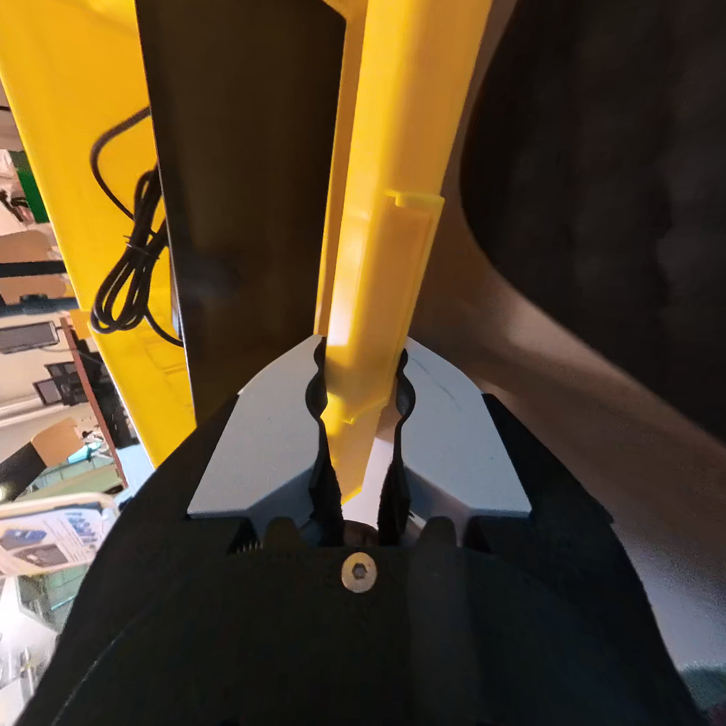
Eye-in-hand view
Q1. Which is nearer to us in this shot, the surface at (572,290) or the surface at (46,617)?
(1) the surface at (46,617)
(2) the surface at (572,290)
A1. (2) the surface at (572,290)

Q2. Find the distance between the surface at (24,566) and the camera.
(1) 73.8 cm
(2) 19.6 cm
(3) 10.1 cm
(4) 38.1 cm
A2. (1) 73.8 cm

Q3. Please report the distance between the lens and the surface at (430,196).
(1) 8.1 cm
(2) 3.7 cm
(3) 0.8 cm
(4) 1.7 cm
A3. (1) 8.1 cm

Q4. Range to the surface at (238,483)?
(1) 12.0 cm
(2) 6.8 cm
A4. (2) 6.8 cm

